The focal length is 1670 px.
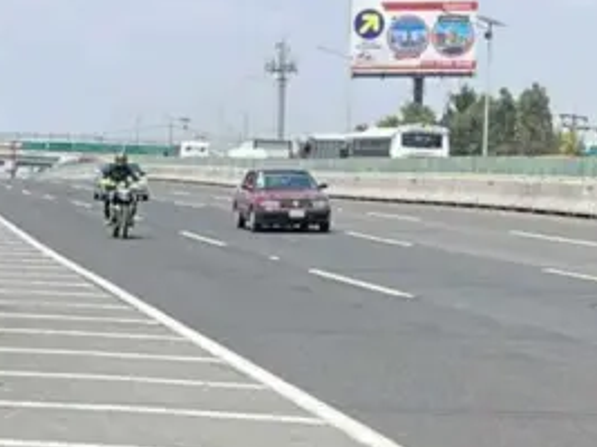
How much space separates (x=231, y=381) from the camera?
496 inches

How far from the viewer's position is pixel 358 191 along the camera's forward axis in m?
69.0

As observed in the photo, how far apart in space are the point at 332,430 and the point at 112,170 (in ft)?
78.9

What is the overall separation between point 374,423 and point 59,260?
1664cm

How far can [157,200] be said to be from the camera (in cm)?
6402

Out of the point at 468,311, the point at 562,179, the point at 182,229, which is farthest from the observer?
the point at 562,179

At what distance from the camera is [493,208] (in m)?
53.3

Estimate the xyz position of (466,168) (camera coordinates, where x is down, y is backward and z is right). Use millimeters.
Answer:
(-1928, -59147, 5852)

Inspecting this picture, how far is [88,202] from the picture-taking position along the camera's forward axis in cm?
5780

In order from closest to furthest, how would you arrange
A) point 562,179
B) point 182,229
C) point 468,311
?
point 468,311 < point 182,229 < point 562,179

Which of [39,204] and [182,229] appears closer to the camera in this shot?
[182,229]

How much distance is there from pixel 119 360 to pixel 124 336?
1.88 meters

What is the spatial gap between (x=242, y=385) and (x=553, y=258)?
17.3 metres

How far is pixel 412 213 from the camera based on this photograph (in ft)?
168

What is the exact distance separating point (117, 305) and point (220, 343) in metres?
3.92

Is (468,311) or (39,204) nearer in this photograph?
(468,311)

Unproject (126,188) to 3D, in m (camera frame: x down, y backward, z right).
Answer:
(-0.70, -33.66, -3.48)

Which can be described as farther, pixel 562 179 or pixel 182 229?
pixel 562 179

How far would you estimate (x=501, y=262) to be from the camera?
27483mm

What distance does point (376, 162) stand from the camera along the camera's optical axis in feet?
231

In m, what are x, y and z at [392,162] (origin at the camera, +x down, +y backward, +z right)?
(-2.49, -67.86, 3.77)

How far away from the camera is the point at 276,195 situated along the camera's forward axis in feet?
125

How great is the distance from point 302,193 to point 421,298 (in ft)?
58.0
